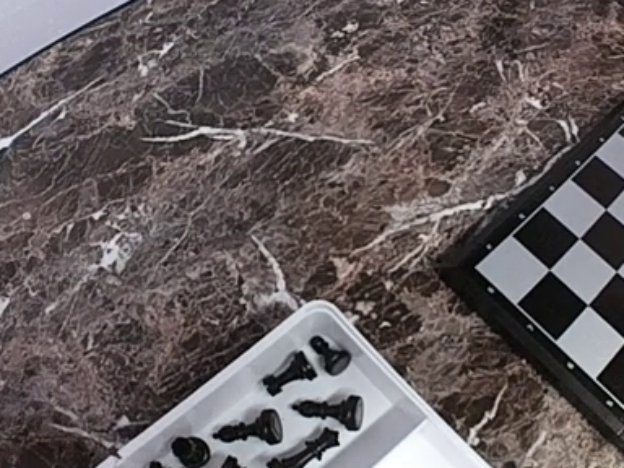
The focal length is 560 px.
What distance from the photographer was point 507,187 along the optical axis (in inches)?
14.06

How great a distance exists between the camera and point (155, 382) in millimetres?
312

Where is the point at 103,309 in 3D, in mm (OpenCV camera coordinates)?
(-133, 49, 337)

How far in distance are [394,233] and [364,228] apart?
0.061 feet

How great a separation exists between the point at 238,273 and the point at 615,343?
9.01 inches

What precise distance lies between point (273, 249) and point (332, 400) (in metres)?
0.103

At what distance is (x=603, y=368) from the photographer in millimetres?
276

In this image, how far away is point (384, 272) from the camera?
13.23 inches

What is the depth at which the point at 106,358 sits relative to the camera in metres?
0.321

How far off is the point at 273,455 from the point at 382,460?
58mm

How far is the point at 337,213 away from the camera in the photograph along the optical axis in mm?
358

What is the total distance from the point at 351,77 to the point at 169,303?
21.7cm

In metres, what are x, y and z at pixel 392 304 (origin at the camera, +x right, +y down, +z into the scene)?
(0.047, 0.042, 0.325)

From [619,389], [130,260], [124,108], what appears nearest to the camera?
[619,389]

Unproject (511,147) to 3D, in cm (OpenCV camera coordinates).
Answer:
(14.0, -6.1, 37.4)

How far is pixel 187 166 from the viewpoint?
0.386m

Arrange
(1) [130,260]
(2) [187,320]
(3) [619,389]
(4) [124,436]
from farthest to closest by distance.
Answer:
1. (1) [130,260]
2. (2) [187,320]
3. (4) [124,436]
4. (3) [619,389]

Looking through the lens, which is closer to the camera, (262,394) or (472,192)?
(262,394)

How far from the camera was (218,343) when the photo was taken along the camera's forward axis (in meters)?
0.322

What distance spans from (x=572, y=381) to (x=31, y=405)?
31.9 centimetres

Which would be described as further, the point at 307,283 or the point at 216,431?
the point at 307,283

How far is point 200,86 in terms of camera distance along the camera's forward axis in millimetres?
423

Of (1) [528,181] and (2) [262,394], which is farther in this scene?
(1) [528,181]
